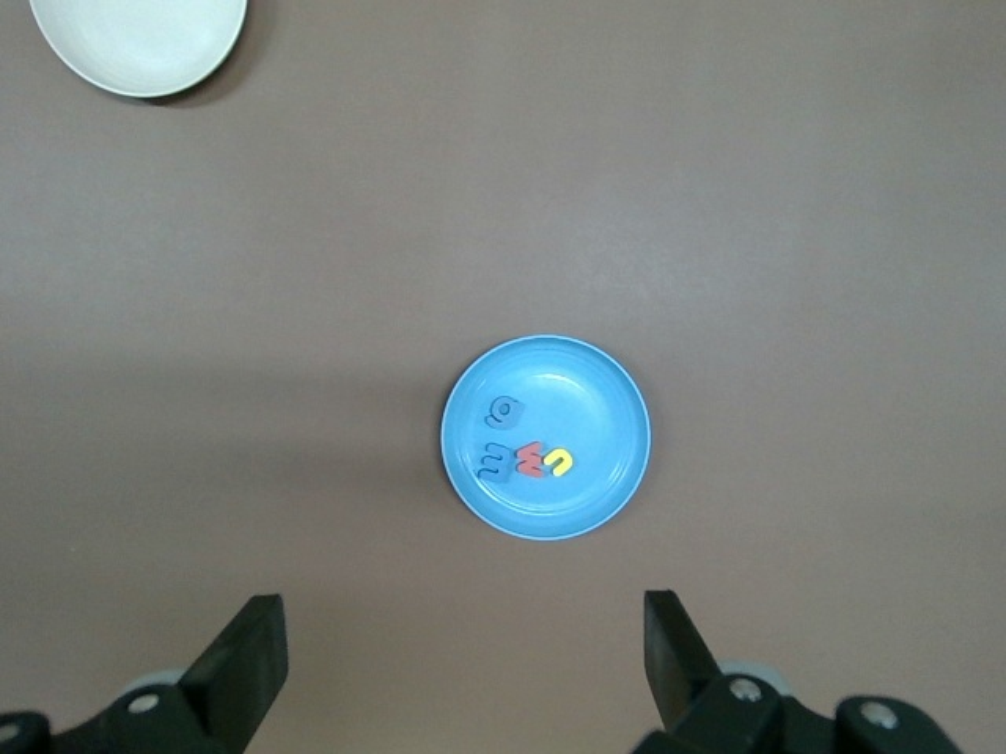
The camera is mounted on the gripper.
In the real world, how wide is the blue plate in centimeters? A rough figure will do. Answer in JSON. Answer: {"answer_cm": 20}
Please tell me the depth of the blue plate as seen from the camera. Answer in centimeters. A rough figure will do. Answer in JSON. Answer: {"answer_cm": 59}
